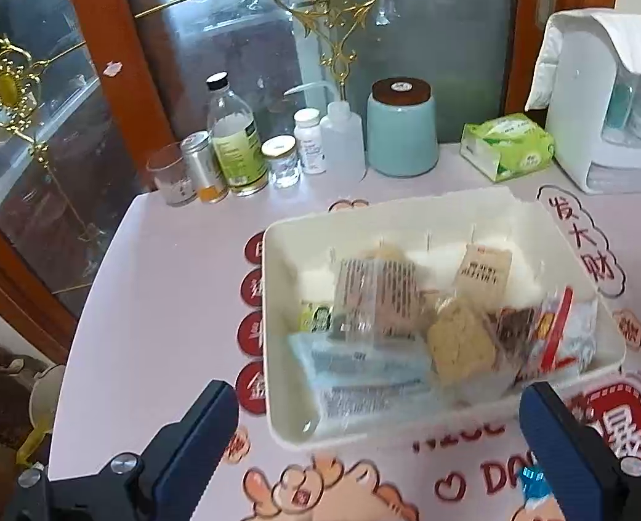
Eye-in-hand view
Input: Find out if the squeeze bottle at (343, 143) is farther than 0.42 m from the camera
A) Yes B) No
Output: A)
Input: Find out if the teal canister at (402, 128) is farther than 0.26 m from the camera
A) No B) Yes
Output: B)
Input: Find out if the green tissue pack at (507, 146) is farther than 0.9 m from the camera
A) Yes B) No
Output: B)
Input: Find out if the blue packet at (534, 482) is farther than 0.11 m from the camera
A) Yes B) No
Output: A)
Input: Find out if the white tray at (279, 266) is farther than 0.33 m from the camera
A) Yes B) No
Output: A)
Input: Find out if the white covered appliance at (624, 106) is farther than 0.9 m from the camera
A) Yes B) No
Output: B)
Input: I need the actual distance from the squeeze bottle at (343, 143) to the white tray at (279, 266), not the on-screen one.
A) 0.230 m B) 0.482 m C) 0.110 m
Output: A)
